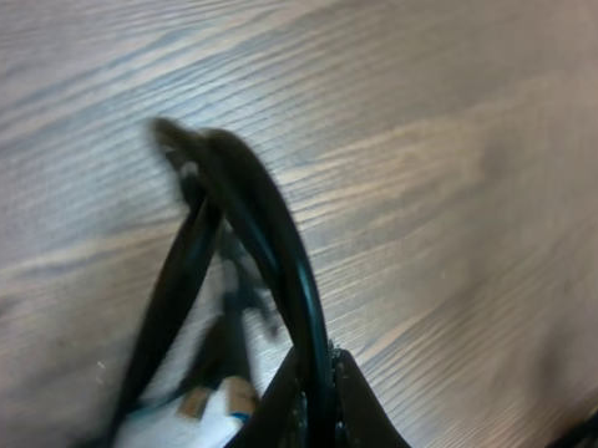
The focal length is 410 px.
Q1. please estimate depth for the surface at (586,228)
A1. The depth is 16.6 in.

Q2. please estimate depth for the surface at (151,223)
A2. The depth is 11.7 in.

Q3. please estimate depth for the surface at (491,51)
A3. The depth is 15.0 in.

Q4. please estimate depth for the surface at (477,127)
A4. The depth is 14.9 in.

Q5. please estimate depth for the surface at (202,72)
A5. The depth is 12.0 in.

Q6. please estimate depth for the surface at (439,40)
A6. The depth is 14.3 in.

